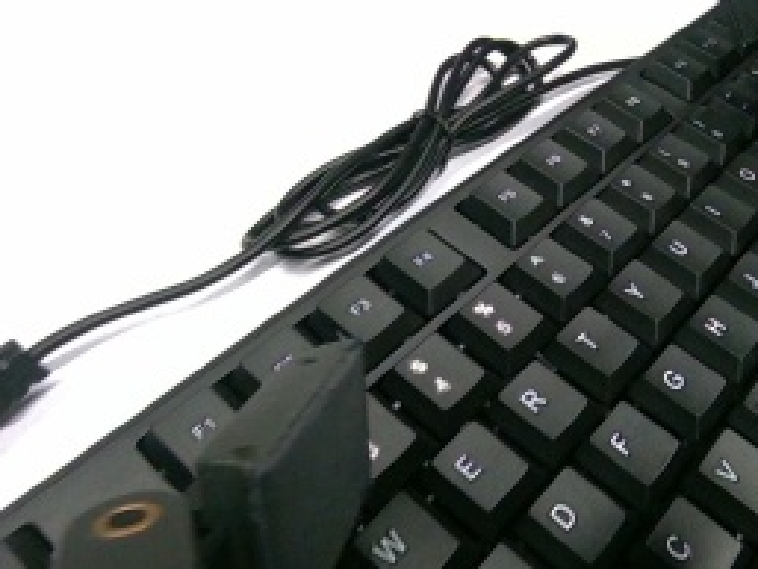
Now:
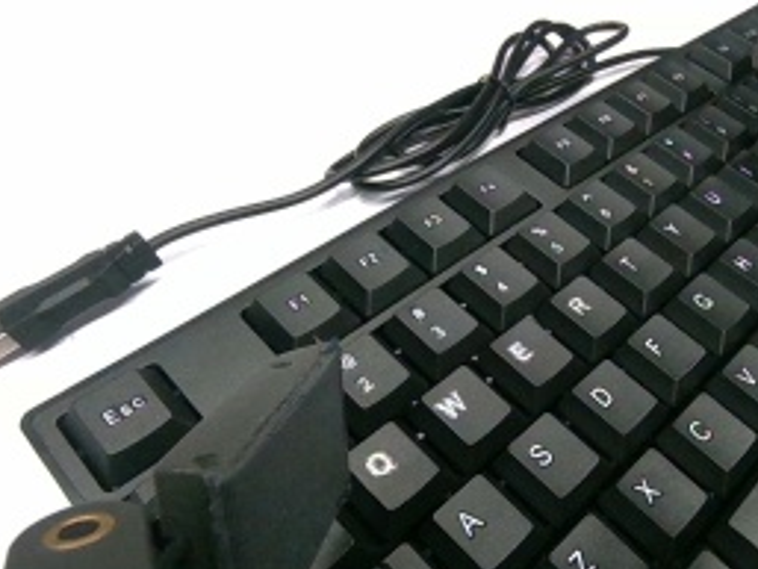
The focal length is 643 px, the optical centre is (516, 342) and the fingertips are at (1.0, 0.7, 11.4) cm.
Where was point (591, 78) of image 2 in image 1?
[537, 101]
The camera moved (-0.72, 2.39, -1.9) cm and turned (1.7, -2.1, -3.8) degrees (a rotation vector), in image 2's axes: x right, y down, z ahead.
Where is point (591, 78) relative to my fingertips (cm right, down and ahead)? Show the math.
Match in image 1: (537, 101)
Lens distortion: small
With the camera's turn undone = (537, 101) rotated by (-1.7, 2.1, 3.8) degrees = (575, 125)
Disparity in y = 125 − 78 = 47 px
Pixels from centre = 125 − 342 = -217 px
Depth = (focal length × move down − pixels from centre × move ahead) ÷ disparity = (643 × 2.39 − (-217) × (-1.9)) ÷ 47 = (1536.77 − 412.3) ÷ 47 = 1124.47 ÷ 47 = 23.9 cm
Right of the camera = (x − centre x) × depth ÷ focal length = (591 − 516) × 23.9 ÷ 643 = 2.8 cm
Down from the camera = (y − centre y) × depth ÷ focal length = (78 − 342) × 23.9 ÷ 643 = -9.8 cm
From the fingertips = (right, down, depth) − fingertips = (2.8, -9.8, 23.9) − (1.0, 0.7, 11.4) = (1.8, -10.5, 12.5) cm
If I closed now, would that point be between the fingertips? no
